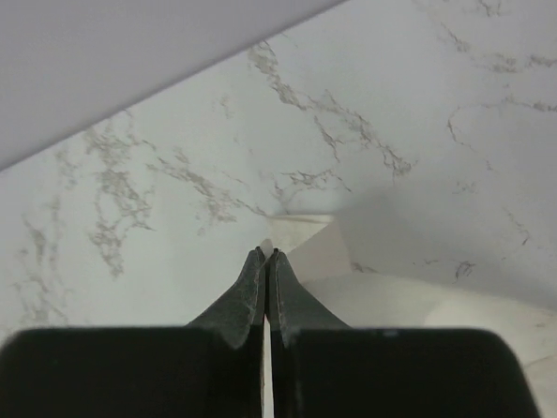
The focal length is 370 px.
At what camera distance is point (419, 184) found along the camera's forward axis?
0.768 ft

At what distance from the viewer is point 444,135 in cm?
23.2

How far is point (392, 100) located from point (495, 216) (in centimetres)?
9.7

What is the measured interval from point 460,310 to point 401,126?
0.121 metres

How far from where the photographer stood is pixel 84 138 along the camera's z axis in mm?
328

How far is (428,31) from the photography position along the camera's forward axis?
0.791 feet

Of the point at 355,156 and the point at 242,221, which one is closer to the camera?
the point at 355,156

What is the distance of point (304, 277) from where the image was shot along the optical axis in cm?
25.1

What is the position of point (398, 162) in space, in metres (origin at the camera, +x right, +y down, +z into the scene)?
(0.078, -0.030, 0.239)

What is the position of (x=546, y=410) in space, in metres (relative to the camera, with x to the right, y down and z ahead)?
(0.148, 0.111, 0.202)

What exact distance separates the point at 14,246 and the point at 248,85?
10.71 inches

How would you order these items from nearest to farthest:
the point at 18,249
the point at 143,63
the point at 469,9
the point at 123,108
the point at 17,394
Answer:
the point at 17,394 → the point at 469,9 → the point at 143,63 → the point at 123,108 → the point at 18,249

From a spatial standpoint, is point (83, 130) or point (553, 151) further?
point (83, 130)

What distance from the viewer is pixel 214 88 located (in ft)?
0.948

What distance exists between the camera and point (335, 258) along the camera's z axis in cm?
24.8

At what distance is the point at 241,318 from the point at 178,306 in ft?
0.710

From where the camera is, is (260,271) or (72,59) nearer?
(260,271)

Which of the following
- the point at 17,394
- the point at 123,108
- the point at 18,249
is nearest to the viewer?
the point at 17,394

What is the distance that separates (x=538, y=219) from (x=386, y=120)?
10.7cm

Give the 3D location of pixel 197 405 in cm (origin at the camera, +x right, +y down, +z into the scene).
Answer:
(-0.7, 1.7, 3.1)

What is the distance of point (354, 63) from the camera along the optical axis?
0.836ft

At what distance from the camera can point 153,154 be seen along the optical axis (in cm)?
30.2
